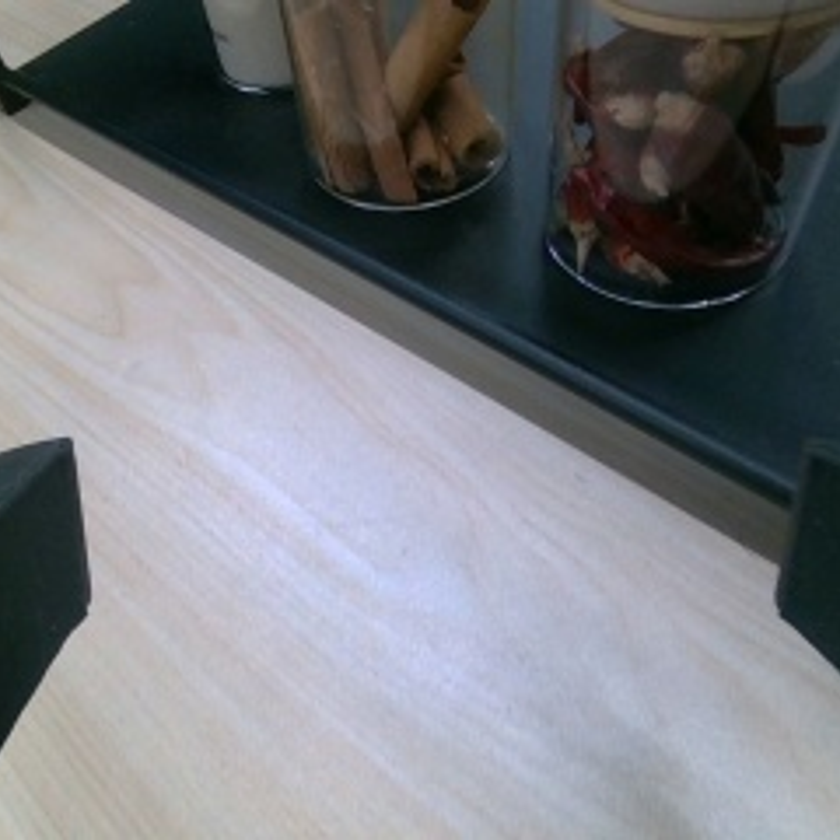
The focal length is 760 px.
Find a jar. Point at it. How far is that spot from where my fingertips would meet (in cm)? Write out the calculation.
Where the fingertips would meet: pixel (422, 463), depth ≈ 11.2 cm
Jar: pixel (404, 64), depth ≈ 19.8 cm
Ahead = object depth - fingertip depth = 19.8 - 11.2 = 8.6 cm
Right of the fingertips ≈ 0.2 cm
Down from the fingertips ≈ -9.9 cm
Straight-line distance = √(ahead² + right² + down²) = √(8.6² + 0.2² + (-9.9)²) = 13.1 cm
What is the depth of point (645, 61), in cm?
14.9
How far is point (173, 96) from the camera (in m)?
0.283
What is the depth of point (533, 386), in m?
0.198
